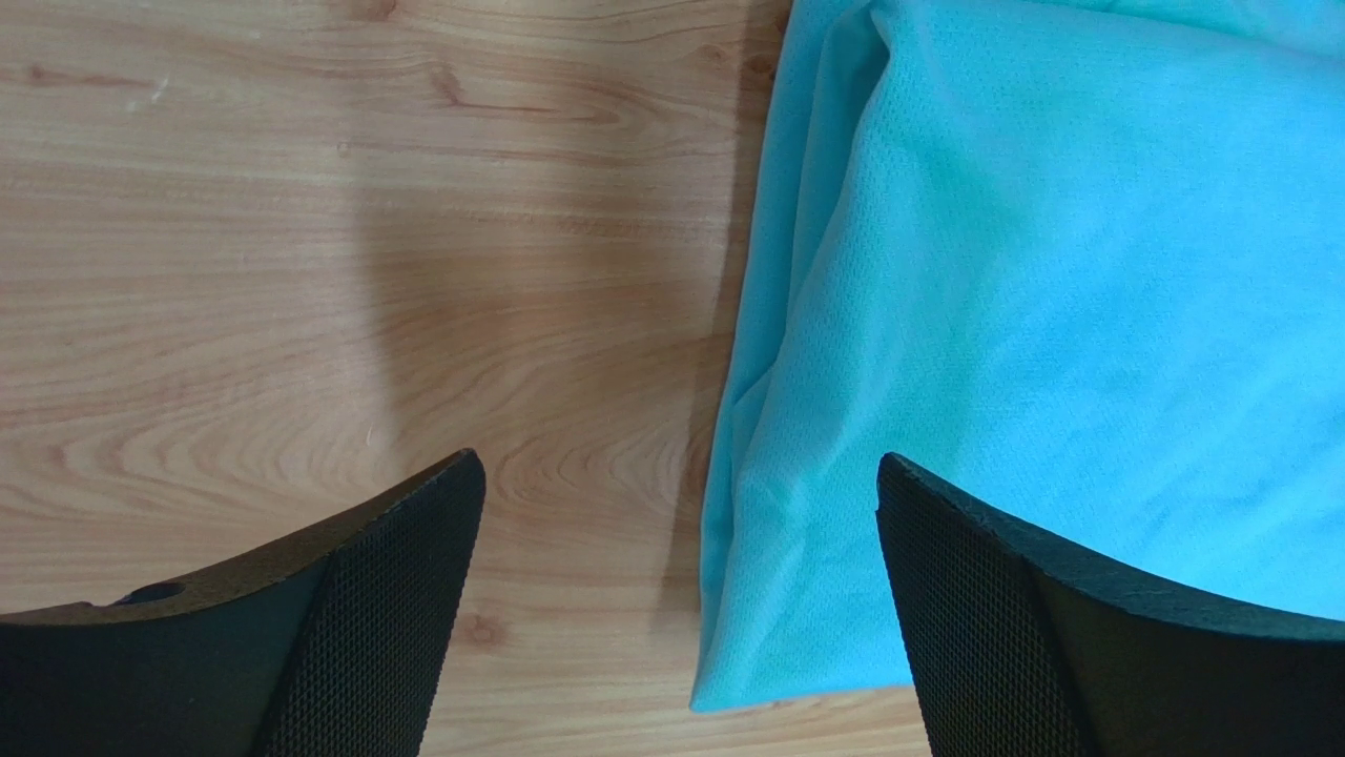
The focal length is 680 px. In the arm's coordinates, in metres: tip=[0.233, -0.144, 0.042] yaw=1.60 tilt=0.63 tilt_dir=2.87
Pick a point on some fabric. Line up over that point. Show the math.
Fabric: pixel (1043, 311)
Where the gripper would land: (651, 419)
Offset right in the picture ≈ 0.092 m
Offset up in the picture ≈ 0.032 m
Picture right, in the arm's axes = (cos(yaw), sin(yaw)) = (cos(1.60), sin(1.60)) = (-0.029, 1.000)
Picture up, in the arm's axes = (-sin(yaw), cos(yaw)) = (-1.000, -0.029)
Move = offset right * picture right + offset up * picture up = 0.092 * (-0.029, 1.000) + 0.032 * (-1.000, -0.029) = (-0.035, 0.091) m
Goal = tip + move = (0.233, -0.144) + (-0.035, 0.091) = (0.198, -0.053) m
Length of the move = sqrt((-0.035)^2 + 0.091^2) = 0.097 m
Already lined up (within 0.02 m)? 0.097 >= 0.02, so no
